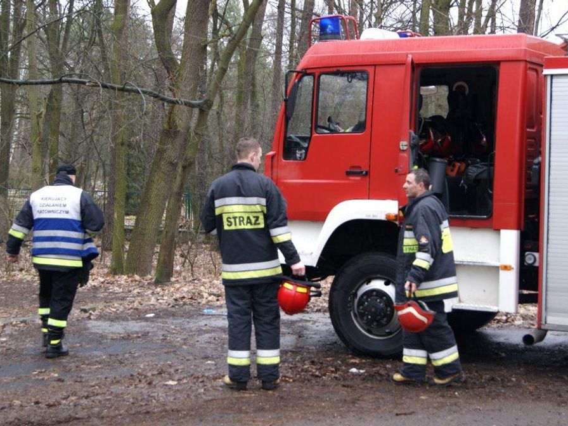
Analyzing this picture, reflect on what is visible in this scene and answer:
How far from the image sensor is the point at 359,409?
5324 millimetres

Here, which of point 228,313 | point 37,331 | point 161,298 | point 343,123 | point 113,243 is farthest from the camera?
point 113,243

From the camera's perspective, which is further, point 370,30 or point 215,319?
point 215,319

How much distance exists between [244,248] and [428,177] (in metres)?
1.56

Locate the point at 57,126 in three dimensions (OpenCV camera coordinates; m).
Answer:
(-6.61, -2.52, 22.38)

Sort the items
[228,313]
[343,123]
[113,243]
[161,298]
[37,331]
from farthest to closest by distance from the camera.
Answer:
[113,243] > [161,298] > [37,331] > [343,123] > [228,313]

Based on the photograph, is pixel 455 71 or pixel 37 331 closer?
pixel 455 71

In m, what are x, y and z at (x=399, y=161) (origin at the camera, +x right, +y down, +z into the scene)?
(1.02, -0.46, 6.77)

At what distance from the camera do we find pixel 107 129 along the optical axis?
2044cm

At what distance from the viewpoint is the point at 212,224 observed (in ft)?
19.9

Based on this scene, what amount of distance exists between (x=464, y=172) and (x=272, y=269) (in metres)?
2.16

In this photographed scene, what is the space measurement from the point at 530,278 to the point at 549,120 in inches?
55.2

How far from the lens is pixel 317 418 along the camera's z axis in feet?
16.7

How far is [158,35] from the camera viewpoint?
44.7ft

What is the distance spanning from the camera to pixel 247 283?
5.87m

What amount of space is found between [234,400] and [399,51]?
11.3 ft

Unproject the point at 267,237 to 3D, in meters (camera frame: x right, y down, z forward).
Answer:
(-0.13, 0.19, 5.99)

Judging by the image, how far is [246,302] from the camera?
5928mm

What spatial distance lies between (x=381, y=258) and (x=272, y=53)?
16.3m

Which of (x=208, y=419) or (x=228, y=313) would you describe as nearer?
(x=208, y=419)

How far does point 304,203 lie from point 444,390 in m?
2.26

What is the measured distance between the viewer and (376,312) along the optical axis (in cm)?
691

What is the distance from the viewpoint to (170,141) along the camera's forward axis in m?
13.4
